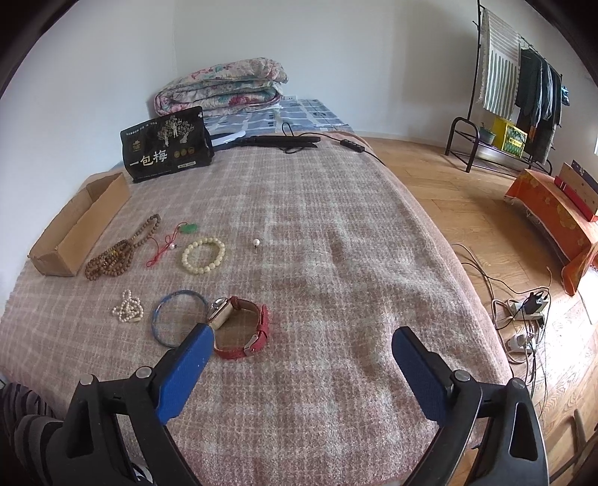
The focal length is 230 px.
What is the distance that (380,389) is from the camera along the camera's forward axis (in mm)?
165

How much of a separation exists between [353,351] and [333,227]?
0.557 ft

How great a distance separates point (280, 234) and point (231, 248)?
6.6cm

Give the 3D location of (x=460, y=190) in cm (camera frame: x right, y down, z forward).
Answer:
(95.4, -41.8, 108.5)

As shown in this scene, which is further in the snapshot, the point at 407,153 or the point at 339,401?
the point at 407,153

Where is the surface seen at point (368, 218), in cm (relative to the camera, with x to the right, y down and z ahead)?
(9.9, -6.1, 32.3)

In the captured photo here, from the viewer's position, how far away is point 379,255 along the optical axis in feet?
0.89

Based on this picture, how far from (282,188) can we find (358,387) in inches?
12.71

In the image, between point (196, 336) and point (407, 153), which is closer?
point (196, 336)

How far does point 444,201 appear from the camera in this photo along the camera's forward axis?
983 millimetres

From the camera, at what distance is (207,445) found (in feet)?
0.42

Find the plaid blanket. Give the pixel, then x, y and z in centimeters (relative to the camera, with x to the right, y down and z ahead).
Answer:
[336,232], at (4.7, -3.6, 29.8)

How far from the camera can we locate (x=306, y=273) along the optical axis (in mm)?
251

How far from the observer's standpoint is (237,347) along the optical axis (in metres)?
0.20

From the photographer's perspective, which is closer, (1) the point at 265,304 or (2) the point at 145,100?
(1) the point at 265,304

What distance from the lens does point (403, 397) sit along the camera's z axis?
0.16 m

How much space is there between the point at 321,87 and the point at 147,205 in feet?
5.14

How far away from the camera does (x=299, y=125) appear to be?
2.411 feet
